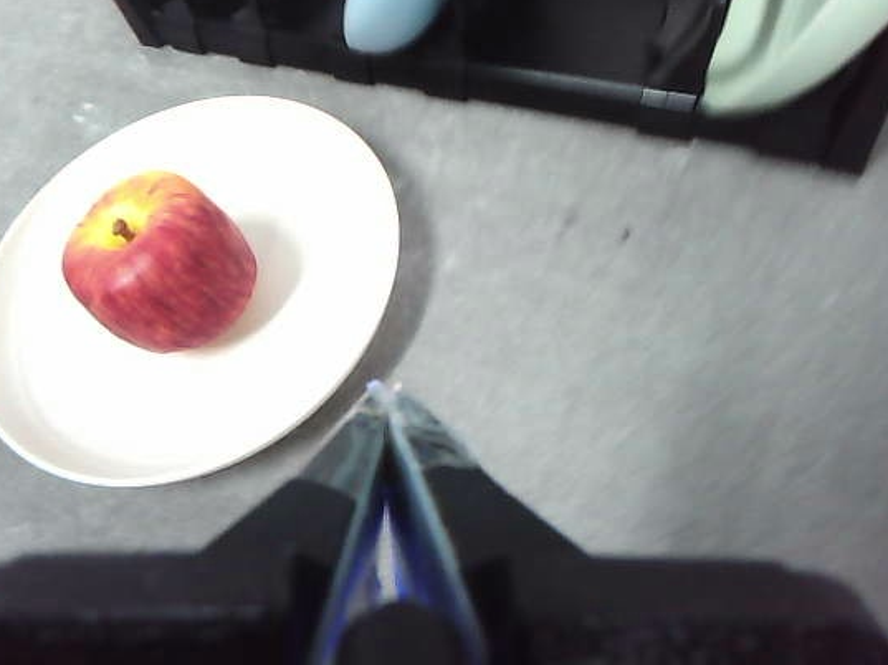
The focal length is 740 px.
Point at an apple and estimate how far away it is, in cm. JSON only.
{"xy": [161, 267], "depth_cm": 28.4}
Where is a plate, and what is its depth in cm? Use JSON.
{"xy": [98, 409], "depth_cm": 31.9}
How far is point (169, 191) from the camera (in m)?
0.299
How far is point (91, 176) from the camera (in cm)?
38.1
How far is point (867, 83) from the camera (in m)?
0.274
